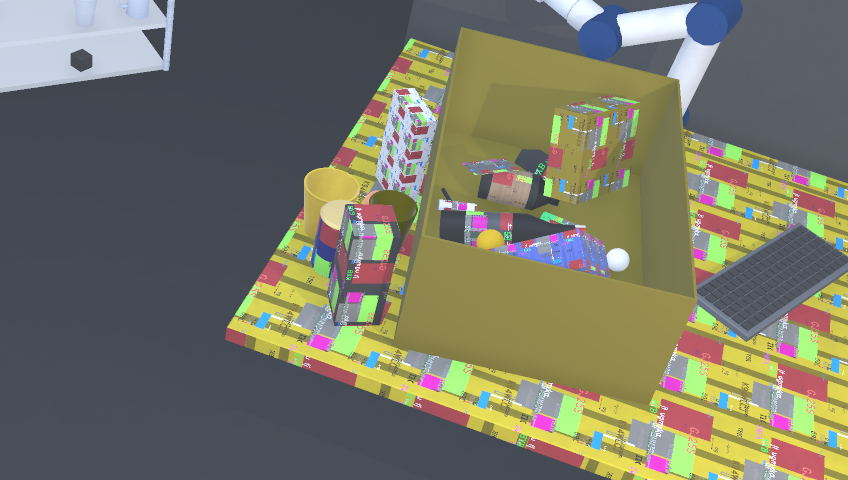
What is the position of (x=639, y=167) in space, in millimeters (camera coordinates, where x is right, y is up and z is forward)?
(405, 136, 2350)

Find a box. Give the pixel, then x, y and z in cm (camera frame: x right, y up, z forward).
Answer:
(591, 148), at (28.2, 15.4, 211.0)

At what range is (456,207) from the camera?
212.3 cm

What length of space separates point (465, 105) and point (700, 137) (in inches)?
20.61

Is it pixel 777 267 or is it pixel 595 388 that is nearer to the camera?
pixel 595 388

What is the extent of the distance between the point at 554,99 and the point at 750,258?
1.478ft

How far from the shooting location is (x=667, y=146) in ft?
7.143

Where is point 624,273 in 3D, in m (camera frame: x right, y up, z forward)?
(0.341, -0.057, 2.128)

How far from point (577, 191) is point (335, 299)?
0.483m

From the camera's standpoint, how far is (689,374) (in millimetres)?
1972

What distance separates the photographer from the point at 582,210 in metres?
2.241

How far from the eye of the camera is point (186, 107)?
3.709 metres

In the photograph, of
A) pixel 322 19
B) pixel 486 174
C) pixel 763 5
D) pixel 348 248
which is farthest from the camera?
pixel 322 19

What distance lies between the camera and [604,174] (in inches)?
85.67

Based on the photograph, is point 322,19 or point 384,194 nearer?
point 384,194

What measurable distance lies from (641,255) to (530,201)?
0.215m

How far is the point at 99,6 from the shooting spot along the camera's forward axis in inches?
146.57

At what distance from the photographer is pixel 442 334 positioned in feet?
6.101
